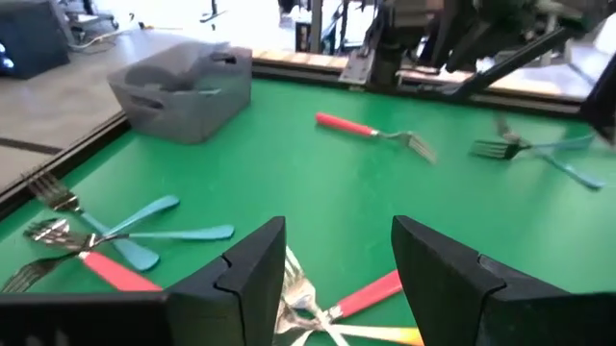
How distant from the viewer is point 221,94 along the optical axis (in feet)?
1.52

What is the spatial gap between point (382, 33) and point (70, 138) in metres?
2.19

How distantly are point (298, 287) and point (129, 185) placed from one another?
0.822ft

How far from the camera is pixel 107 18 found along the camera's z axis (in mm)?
3616

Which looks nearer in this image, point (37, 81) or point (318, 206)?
point (318, 206)

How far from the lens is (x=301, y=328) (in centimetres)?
23.7

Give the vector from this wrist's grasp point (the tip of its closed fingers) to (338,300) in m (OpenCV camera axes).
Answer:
(0.013, 0.087, 0.157)

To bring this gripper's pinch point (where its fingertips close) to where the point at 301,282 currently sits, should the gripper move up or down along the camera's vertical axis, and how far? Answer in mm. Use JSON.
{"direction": "down", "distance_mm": 71}

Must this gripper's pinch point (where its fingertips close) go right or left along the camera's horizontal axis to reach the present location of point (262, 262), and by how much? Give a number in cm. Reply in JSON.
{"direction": "left", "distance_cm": 2.1}

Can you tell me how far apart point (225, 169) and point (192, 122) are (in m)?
0.09

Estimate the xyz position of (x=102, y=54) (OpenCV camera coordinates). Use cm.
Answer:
(-216.4, -126.8, 320.2)

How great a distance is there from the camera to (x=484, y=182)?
0.40m

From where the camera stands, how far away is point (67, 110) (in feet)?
7.44

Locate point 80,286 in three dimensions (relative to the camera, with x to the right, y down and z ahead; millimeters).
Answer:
(-201, 96, 269)

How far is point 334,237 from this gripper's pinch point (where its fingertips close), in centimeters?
21.6

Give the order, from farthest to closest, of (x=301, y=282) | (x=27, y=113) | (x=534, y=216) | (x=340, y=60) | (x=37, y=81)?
(x=37, y=81) → (x=27, y=113) → (x=340, y=60) → (x=534, y=216) → (x=301, y=282)

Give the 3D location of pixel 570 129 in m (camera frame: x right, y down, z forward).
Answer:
(0.430, -0.078, 0.511)

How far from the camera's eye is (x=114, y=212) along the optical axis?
13.29 inches

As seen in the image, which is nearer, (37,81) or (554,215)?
(554,215)

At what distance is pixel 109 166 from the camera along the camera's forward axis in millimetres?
400

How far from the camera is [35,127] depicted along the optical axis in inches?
81.80

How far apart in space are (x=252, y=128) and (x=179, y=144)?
0.358 ft

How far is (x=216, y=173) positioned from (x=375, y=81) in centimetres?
35.9

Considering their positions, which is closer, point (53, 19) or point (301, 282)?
point (301, 282)

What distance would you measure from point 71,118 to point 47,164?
7.566ft

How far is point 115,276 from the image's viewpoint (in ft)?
0.87

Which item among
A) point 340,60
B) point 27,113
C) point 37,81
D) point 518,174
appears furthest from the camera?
point 37,81
